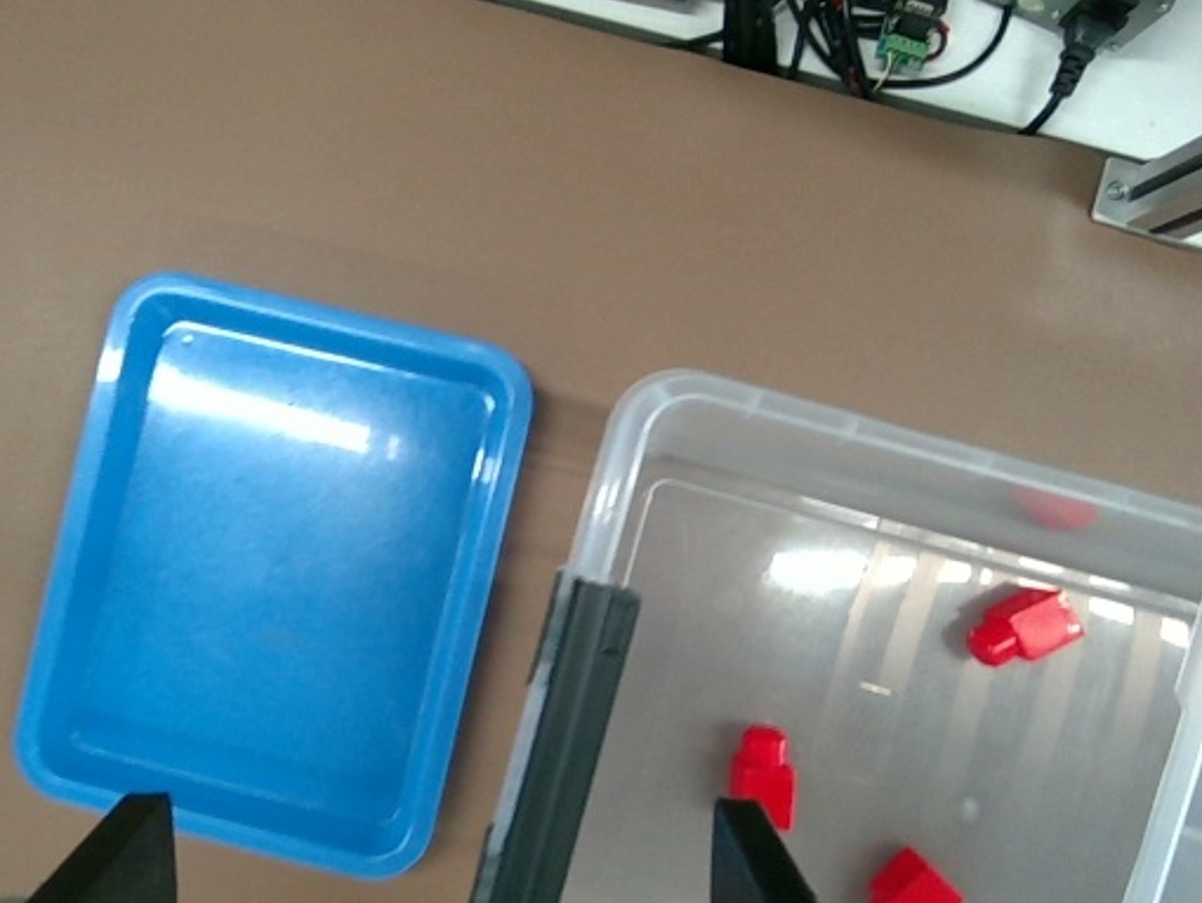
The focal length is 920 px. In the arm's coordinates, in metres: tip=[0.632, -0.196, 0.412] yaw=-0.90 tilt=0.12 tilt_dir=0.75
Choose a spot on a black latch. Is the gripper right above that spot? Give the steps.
Black latch: at (552, 800)
Spot straight below the gripper: (493, 626)
Offset right in the image: about 0.030 m
Offset up in the image: about -0.062 m
Image right, in the arm's axes = (cos(yaw), sin(yaw)) = (cos(-0.90), sin(-0.90)) = (0.622, -0.783)
Image up, in the arm's axes = (-sin(yaw), cos(yaw)) = (0.783, 0.622)
Move = offset right * image right + offset up * image up = 0.030 * (0.622, -0.783) + (-0.062) * (0.783, 0.622) = (-0.030, -0.062) m
Goal = tip + move = (0.632, -0.196) + (-0.030, -0.062) = (0.602, -0.258) m
Length of the move = sqrt((-0.030)^2 + (-0.062)^2) = 0.069 m
Lined up (within 0.02 m)? 0.069 >= 0.02, so no
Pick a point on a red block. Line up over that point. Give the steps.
Red block: at (760, 772)
Spot straight below the gripper: (493, 626)
Offset right in the image: about 0.158 m
Offset up in the image: about -0.086 m
Image right, in the arm's axes = (cos(yaw), sin(yaw)) = (cos(-0.90), sin(-0.90)) = (0.622, -0.783)
Image up, in the arm's axes = (-sin(yaw), cos(yaw)) = (0.783, 0.622)
Move = offset right * image right + offset up * image up = 0.158 * (0.622, -0.783) + (-0.086) * (0.783, 0.622) = (0.031, -0.177) m
Goal = tip + move = (0.632, -0.196) + (0.031, -0.177) = (0.663, -0.373) m
Length of the move = sqrt(0.031^2 + (-0.177)^2) = 0.180 m
Lined up already (within 0.02 m)? 0.180 >= 0.02, so no
